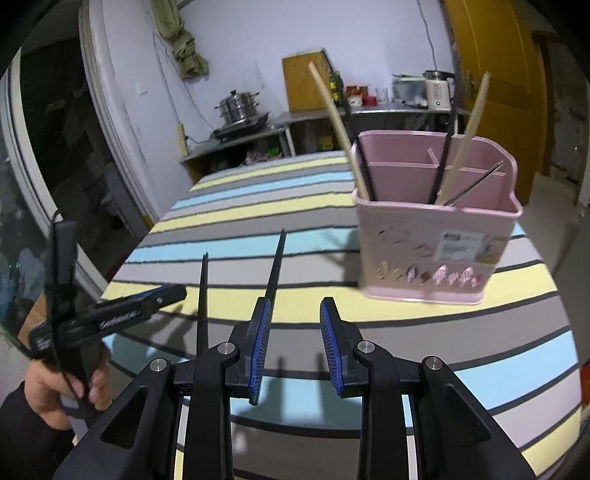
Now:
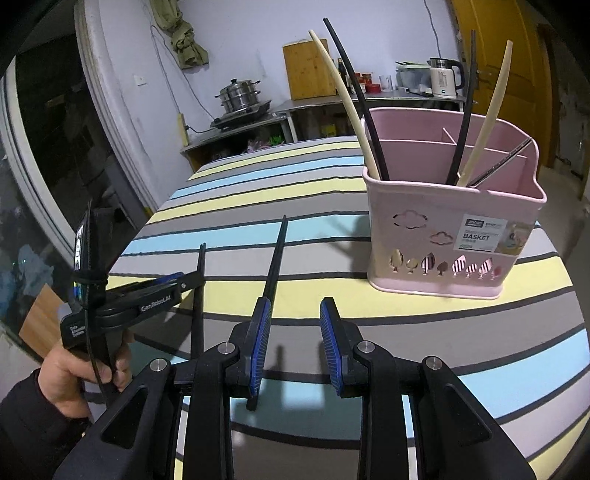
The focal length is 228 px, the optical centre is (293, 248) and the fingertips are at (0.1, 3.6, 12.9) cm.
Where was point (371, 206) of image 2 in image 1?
[360, 223]
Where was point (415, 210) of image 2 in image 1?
[399, 227]
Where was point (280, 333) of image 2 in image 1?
[279, 337]
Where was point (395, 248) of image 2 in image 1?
[383, 260]
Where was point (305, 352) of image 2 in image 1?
[303, 355]
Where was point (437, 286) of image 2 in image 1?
[422, 293]
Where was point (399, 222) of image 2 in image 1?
[385, 237]
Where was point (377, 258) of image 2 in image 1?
[367, 269]
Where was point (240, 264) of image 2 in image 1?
[241, 273]
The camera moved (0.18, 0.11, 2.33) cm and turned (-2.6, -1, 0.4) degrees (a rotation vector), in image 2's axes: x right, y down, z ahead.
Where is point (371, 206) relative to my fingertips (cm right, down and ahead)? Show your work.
In image 1: (360, 223)
Lens distortion: small
Without the rotation = (360, 223) rotated by (2.6, 1, -0.4) degrees = (365, 212)
Parallax in x = 365 - 371 = -6 px, too small to triangulate
Estimated depth: about 14.7 cm
Right of the camera: about 5.3 cm
Down from the camera: about -2.9 cm
Offset = (right, down, depth) - fingertips = (5.3, -2.9, 14.7) - (0.1, 3.6, 12.9) = (5.2, -6.5, 1.8) cm
Between the fingers? no
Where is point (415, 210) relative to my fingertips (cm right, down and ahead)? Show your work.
In image 1: (399, 227)
Lens distortion: too large to triangulate
Estimated depth: about 13.1 cm
Right of the camera: about 7.9 cm
Down from the camera: about -2.4 cm
Offset = (right, down, depth) - fingertips = (7.9, -2.4, 13.1) - (0.1, 3.6, 12.9) = (7.8, -6.0, 0.2) cm
Between the fingers? no
